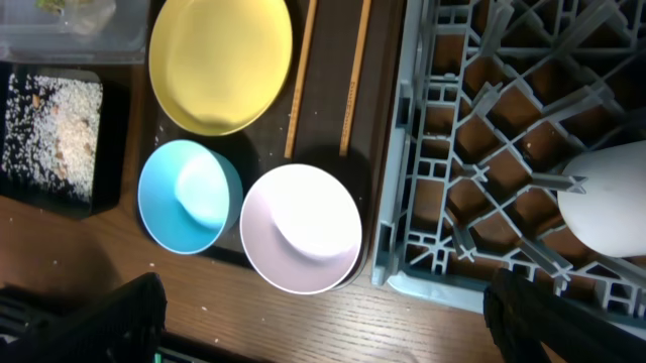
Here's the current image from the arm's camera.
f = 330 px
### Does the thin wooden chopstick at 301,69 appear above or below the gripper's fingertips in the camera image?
The thin wooden chopstick at 301,69 appears above the gripper's fingertips in the camera image.

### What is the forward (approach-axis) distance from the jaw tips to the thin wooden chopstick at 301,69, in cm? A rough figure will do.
About 28 cm, forward only.

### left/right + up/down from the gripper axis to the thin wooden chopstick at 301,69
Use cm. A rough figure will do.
It's 2 cm to the left and 4 cm up in the gripper's frame.

